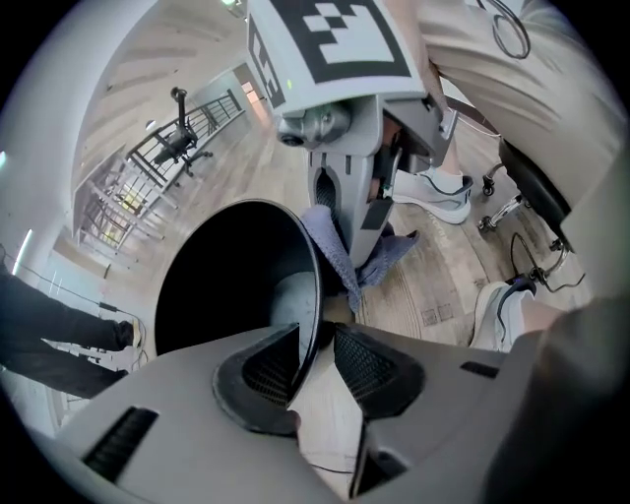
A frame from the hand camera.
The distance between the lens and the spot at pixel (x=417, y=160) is 9.0 cm.
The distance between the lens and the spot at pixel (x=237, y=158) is 98.3 cm.
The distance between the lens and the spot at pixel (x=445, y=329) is 21.4 cm.
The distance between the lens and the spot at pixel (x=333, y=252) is 11.0 cm.
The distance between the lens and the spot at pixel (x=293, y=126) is 8.5 cm.
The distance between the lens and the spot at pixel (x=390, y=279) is 29.4 cm.
